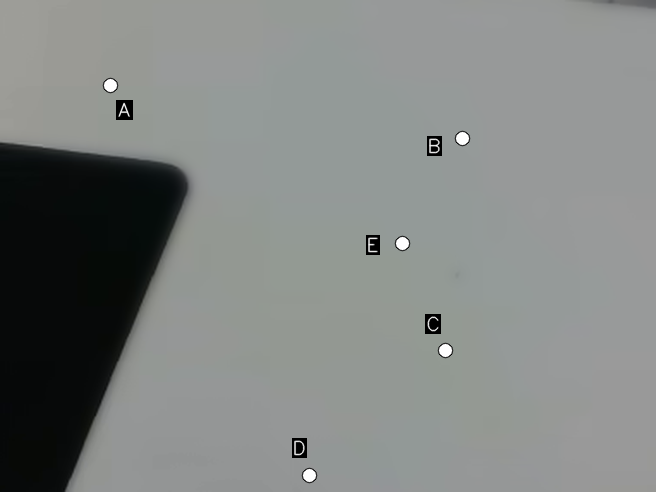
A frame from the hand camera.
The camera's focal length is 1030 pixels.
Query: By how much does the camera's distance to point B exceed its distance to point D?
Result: 15.2 centimeters
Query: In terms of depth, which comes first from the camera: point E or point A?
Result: point E
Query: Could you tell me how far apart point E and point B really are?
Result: 8.9 centimeters
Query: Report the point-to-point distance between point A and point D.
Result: 29.3 centimeters
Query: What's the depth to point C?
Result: 46.6 centimeters
